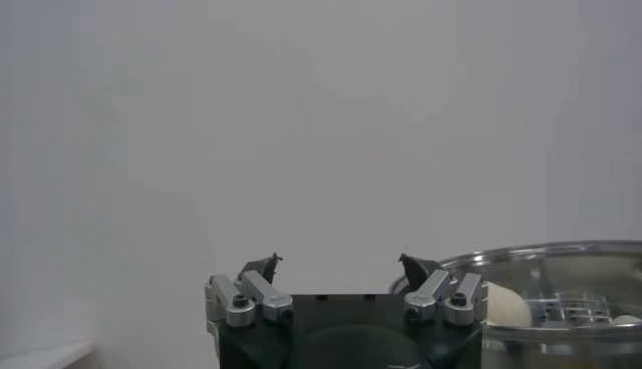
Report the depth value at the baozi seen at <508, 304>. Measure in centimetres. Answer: 36.9
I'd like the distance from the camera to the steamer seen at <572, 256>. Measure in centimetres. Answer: 40.6
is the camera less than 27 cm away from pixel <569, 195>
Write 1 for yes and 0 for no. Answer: 0
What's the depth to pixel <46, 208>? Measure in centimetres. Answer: 65.4
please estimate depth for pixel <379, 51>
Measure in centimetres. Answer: 64.7
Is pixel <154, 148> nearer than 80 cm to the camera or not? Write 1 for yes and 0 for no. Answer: 1
